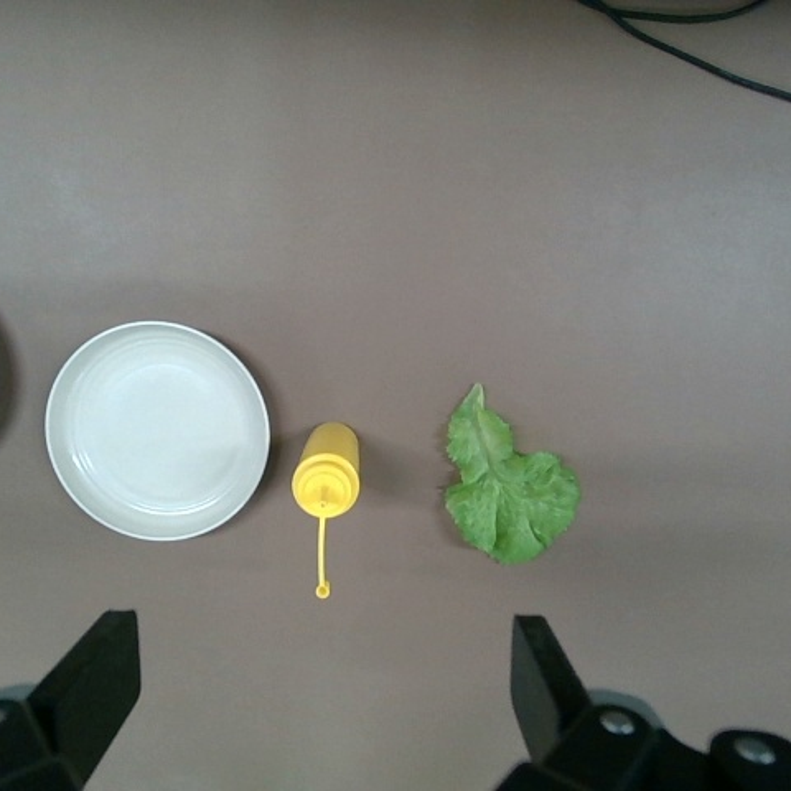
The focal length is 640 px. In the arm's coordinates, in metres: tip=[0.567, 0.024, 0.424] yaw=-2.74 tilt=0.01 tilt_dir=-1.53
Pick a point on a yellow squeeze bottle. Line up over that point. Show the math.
Yellow squeeze bottle: at (327, 470)
Spot straight below the gripper: (356, 412)
Gap right in the image ≈ -0.019 m
Gap up in the image ≈ -0.021 m
Image right, in the arm's axes = (cos(yaw), sin(yaw)) = (cos(-2.74), sin(-2.74)) = (-0.920, -0.391)
Image up, in the arm's axes = (-sin(yaw), cos(yaw)) = (0.391, -0.920)
Move = gap right × image right + gap up × image up = -0.019 × (-0.920, -0.391) + (-0.021) × (0.391, -0.920) = (0.009, 0.027) m
Goal = tip + move = (0.567, 0.024) + (0.009, 0.027) = (0.576, 0.051) m
Length of the move = √(0.009² + 0.027²) = 0.028 m
Already lined up (within 0.02 m)? 0.028 ≥ 0.02, so no
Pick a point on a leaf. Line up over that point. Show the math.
Leaf: at (513, 501)
Spot straight below the gripper: (356, 412)
Gap right in the image ≈ 0.143 m
Gap up in the image ≈ -0.085 m
Image right, in the arm's axes = (cos(yaw), sin(yaw)) = (cos(-2.74), sin(-2.74)) = (-0.920, -0.391)
Image up, in the arm's axes = (-sin(yaw), cos(yaw)) = (0.391, -0.920)
Move = gap right × image right + gap up × image up = 0.143 × (-0.920, -0.391) + (-0.085) × (0.391, -0.920) = (-0.165, 0.022) m
Goal = tip + move = (0.567, 0.024) + (-0.165, 0.022) = (0.402, 0.046) m
Length of the move = √((-0.165)² + 0.022²) = 0.166 m
Already lined up (within 0.02 m)? 0.166 ≥ 0.02, so no
